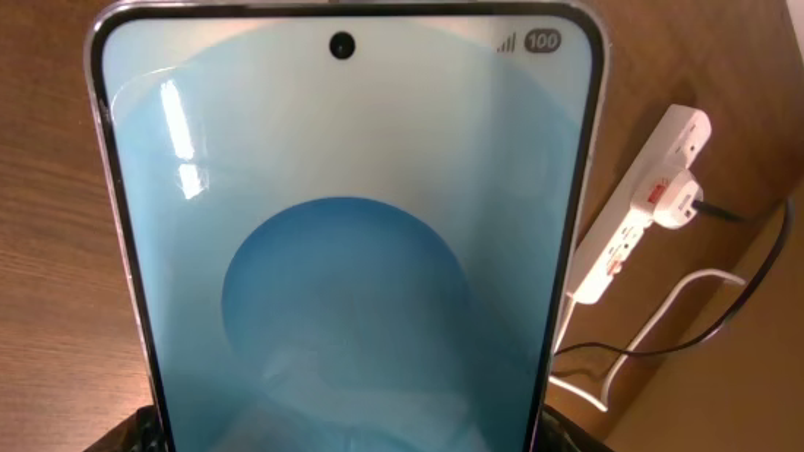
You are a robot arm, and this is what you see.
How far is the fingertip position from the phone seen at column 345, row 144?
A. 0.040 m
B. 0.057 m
B. 0.057 m
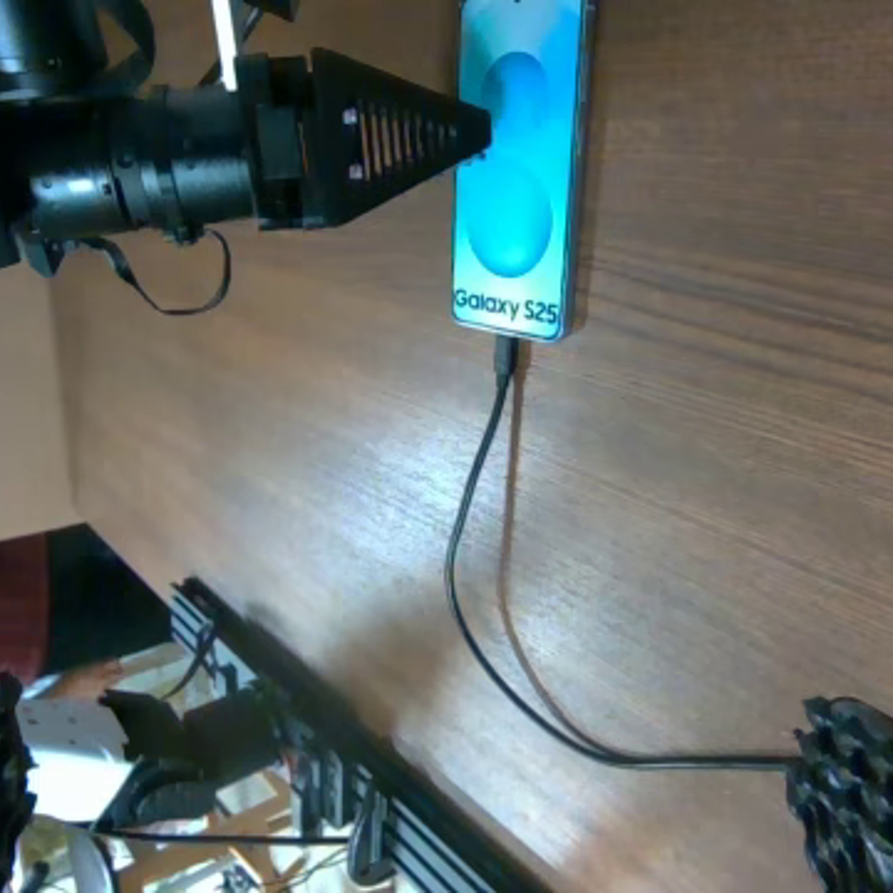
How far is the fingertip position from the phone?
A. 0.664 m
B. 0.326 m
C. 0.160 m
B. 0.326 m
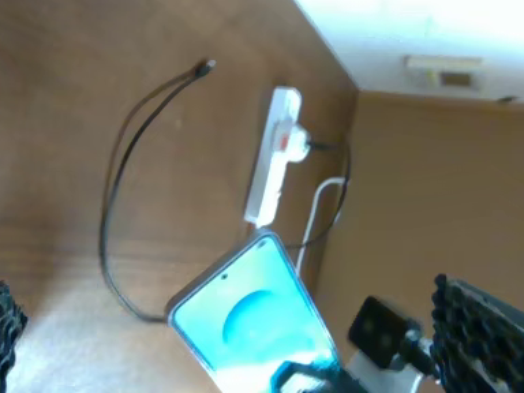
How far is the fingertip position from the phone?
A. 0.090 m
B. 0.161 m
B. 0.161 m
